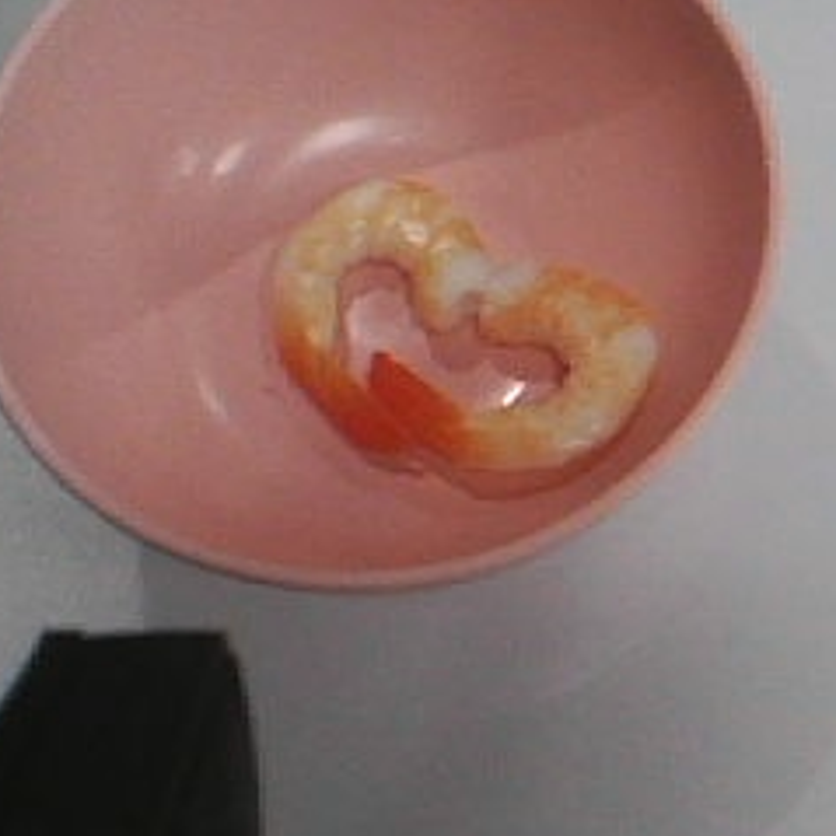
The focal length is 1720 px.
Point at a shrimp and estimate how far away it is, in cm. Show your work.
Location: (568, 313)
Edges: (393, 456), (496, 261)
Span in pixels = √((496 − 393)² + (456 − 261)²) = 221 px
Physical span ≈ 4.2 cm
Depth = focal length × physical span / span in pixels = 1720 × 4.2 / 221 = 32.7 cm
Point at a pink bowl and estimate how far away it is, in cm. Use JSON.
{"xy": [320, 26], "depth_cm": 32.5}
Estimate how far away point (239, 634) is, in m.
0.312
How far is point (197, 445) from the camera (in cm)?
30.9
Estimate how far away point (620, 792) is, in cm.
30.0
